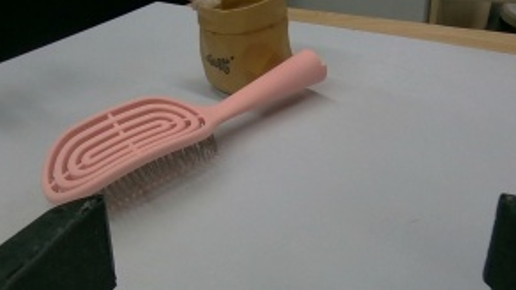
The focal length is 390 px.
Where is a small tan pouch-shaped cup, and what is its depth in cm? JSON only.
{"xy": [242, 38], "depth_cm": 30.0}
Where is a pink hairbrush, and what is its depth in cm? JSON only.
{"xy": [154, 133], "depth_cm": 25.2}
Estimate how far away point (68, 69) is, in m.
0.47
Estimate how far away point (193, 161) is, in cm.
27.6
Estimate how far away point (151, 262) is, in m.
0.21
